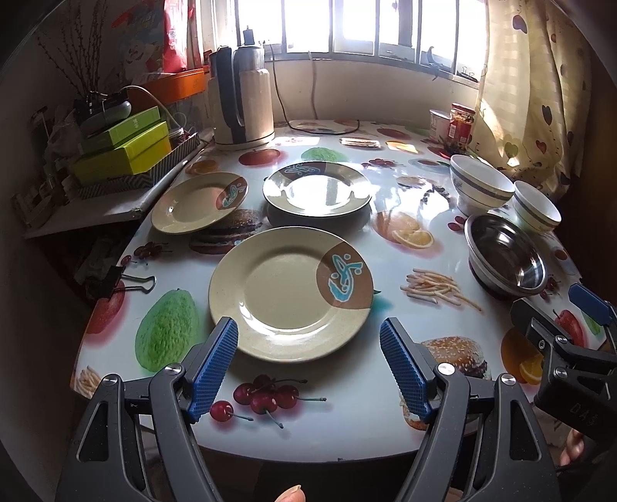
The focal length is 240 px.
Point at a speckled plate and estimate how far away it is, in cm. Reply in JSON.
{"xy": [318, 187], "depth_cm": 33.0}
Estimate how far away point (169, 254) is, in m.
0.256
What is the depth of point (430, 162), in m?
0.425
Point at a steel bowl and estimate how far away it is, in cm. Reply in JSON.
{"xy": [506, 262], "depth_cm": 22.5}
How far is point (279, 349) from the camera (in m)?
0.172
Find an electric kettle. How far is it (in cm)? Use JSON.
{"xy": [226, 84], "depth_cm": 31.5}
